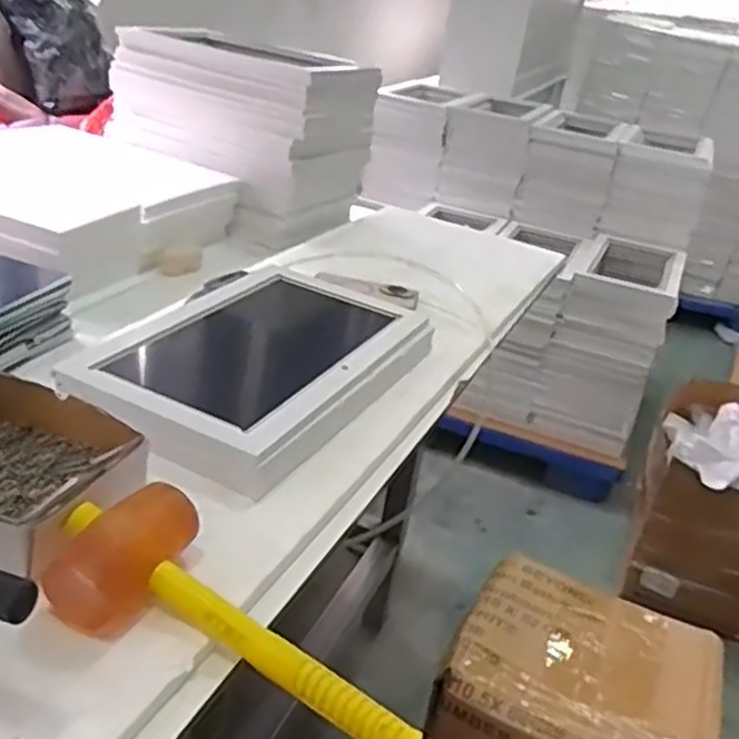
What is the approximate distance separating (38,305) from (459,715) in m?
0.658

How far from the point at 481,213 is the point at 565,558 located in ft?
3.627

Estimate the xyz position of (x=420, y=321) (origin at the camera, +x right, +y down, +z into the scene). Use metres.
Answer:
(0.068, -0.066, 1.097)

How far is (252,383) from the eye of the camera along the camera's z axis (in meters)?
2.287

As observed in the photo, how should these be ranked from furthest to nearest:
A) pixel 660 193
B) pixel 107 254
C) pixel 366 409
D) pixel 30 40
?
pixel 660 193 > pixel 30 40 > pixel 107 254 > pixel 366 409

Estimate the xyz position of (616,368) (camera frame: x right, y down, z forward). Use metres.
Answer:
(0.663, -0.002, 2.197)

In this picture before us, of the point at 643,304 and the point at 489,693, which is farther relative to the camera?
the point at 643,304

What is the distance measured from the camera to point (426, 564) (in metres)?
2.109

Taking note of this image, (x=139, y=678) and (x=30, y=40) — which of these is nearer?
(x=139, y=678)

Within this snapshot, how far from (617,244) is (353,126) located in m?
1.161

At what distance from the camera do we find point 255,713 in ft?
4.141

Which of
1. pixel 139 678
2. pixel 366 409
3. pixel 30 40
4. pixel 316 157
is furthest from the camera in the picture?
pixel 30 40

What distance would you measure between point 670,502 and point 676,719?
39.35 inches

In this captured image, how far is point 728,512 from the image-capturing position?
68.37 inches

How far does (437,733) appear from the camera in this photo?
923 mm

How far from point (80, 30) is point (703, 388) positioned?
172.2 centimetres

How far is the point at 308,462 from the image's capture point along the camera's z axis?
86.5 cm

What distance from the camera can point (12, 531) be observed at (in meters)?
0.610

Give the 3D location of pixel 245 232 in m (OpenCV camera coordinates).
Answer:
(-0.216, -0.240, 1.413)

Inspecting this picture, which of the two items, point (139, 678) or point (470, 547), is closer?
point (139, 678)

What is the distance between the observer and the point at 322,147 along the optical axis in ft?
4.685

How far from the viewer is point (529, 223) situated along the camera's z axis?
255.2 centimetres

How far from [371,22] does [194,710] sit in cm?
259.3
